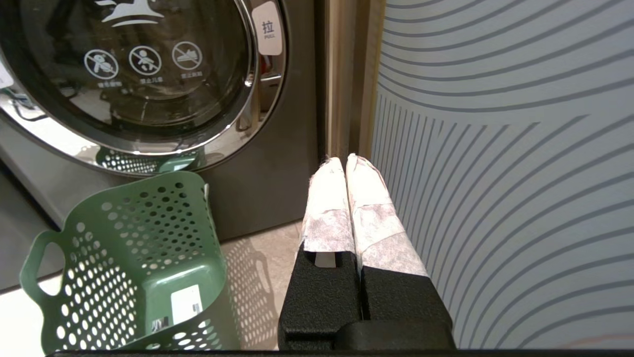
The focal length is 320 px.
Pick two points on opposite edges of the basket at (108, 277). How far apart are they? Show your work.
Actual span ≈ 43.9 cm
Edge pixels: (26, 292), (223, 257)
Apparent span = √((223 - 26)² + (292 - 257)²) = 200 px
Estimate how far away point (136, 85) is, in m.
0.615
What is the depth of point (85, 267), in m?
0.643
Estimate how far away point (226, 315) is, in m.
0.557
